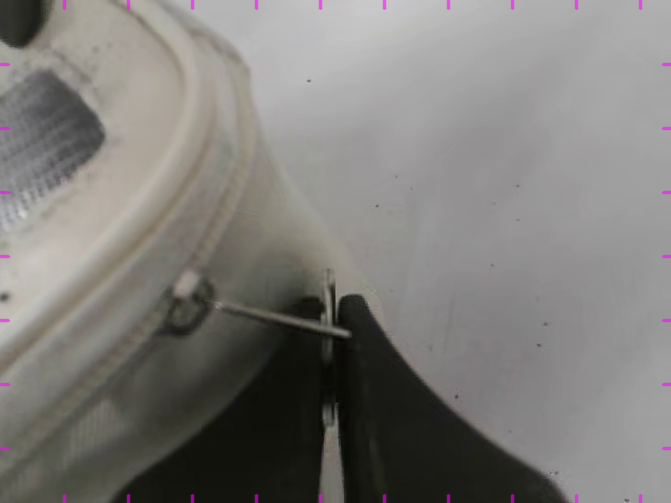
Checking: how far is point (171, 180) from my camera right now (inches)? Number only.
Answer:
2.7
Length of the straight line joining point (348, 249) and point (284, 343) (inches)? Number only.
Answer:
4.8
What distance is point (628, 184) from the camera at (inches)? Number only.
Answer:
7.6
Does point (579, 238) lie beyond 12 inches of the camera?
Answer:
No
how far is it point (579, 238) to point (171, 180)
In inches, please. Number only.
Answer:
6.5
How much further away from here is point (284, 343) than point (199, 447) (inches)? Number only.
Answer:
1.2
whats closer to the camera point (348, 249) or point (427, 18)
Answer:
point (348, 249)
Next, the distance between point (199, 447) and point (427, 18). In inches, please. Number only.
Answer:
9.3
